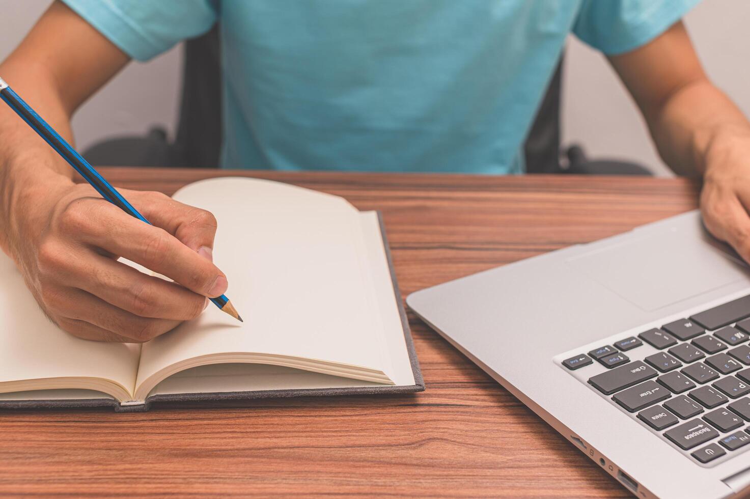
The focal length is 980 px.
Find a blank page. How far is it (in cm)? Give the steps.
Position in the image: (281, 279)
Opposite edges: (218, 266), (371, 286)
Size in the image = sqrt((371 - 218)**2 + (286 - 266)**2) = 154 px
True size ~ 9.8 cm
Depth = focal length * true size / size in the image = 980 * 9.8 / 154 = 62.4 cm
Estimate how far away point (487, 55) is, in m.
1.007
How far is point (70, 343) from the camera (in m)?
0.574
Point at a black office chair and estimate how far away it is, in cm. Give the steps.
Position in the image: (209, 128)
Opposite edges: (92, 146), (650, 173)
Size in the image = sqrt((650 - 92)**2 + (173 - 146)**2) = 559 px
True size ~ 67.2 cm
Depth = focal length * true size / size in the image = 980 * 67.2 / 559 = 117.8 cm
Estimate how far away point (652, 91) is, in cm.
104.2
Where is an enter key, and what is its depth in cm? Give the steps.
Position in the image: (642, 395)
Opposite edges: (614, 400), (668, 390)
Size in the image = sqrt((668 - 614)**2 + (400 - 390)**2) = 55 px
True size ~ 3.1 cm
Depth = focal length * true size / size in the image = 980 * 3.1 / 55 = 55.2 cm
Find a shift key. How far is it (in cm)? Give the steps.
Position in the image: (621, 378)
Opposite edges: (591, 385), (654, 369)
Size in the image = sqrt((654 - 591)**2 + (385 - 369)**2) = 65 px
True size ~ 3.7 cm
Depth = focal length * true size / size in the image = 980 * 3.7 / 65 = 55.8 cm
